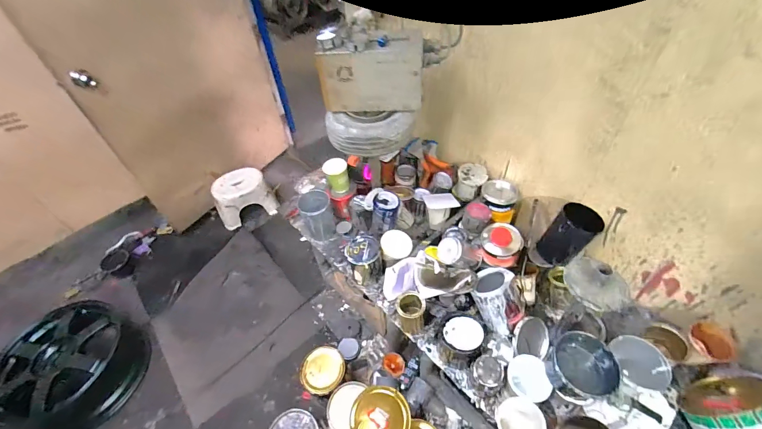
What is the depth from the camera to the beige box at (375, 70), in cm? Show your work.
Edge pixels: (316, 66), (423, 66)
True size across the line of sight ≈ 27.3 cm
Size in the image = 423 - 316 = 107 px
Focal length ≈ 340 px
Depth = focal length * true size / size in the image = 340 * 27.3 / 107 = 86.7 cm
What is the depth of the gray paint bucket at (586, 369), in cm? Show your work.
Edge pixels: (554, 364), (618, 364)
True size across the line of sight ≈ 13.0 cm
Size in the image = 618 - 554 = 64 px
Depth = focal length * true size / size in the image = 340 * 13.0 / 64 = 69.1 cm
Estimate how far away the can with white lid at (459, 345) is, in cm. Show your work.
Edge pixels: (462, 315), (462, 368)
True size across the line of sight ≈ 12.9 cm
Size in the image = 368 - 315 = 53 px
Depth = focal length * true size / size in the image = 340 * 12.9 / 53 = 82.8 cm
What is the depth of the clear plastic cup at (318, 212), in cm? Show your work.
Edge pixels: (310, 190), (323, 241)
True size across the line of sight ≈ 17.6 cm
Size in the image = sqrt((323 - 310)^2 + (241 - 190)^2) = 53 px
Depth = focal length * true size / size in the image = 340 * 17.6 / 53 = 112.9 cm
